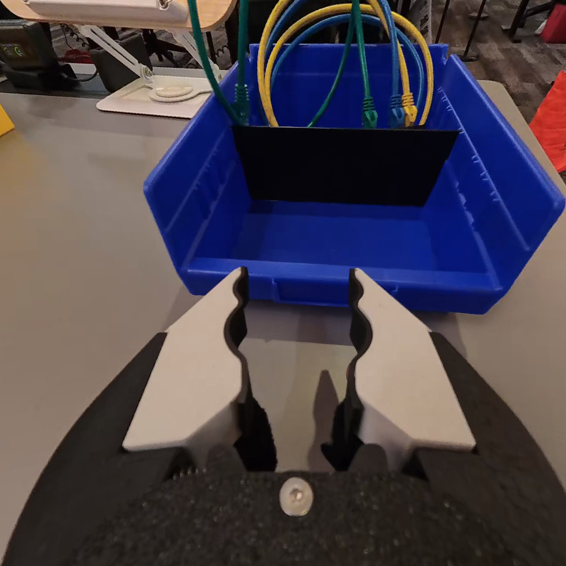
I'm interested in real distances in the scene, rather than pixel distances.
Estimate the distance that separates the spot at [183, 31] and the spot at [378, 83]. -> approx. 28.1 cm
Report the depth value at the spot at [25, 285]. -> approx. 26.3 cm
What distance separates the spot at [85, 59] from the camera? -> approx. 224.0 cm
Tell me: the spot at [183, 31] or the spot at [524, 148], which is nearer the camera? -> the spot at [524, 148]
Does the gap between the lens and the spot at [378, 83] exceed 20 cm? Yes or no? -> yes
